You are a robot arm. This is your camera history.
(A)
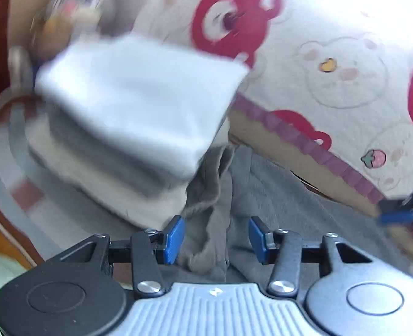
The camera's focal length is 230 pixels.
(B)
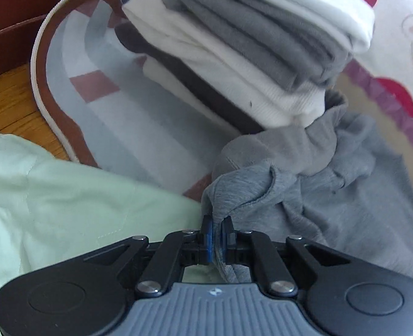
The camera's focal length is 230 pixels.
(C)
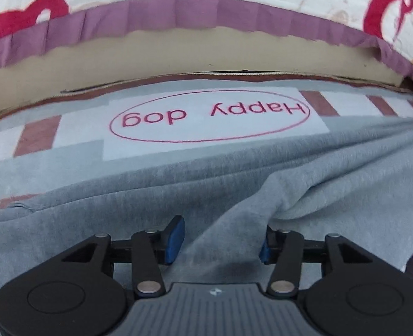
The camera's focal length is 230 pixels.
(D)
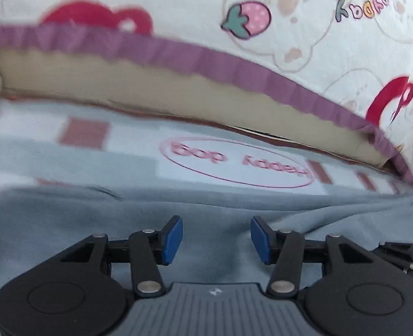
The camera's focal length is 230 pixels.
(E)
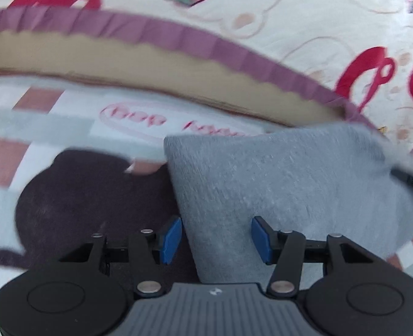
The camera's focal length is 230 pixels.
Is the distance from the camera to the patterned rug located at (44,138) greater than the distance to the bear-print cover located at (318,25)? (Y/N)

N

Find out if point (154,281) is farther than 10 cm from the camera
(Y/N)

N

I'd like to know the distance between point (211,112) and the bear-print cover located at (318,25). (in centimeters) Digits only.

26.4

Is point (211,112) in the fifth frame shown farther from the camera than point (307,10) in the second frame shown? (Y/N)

Y

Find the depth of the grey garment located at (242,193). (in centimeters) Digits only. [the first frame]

48.0

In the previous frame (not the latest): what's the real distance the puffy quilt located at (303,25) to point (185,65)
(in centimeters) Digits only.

20.3

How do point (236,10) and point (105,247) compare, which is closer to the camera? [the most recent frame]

point (105,247)

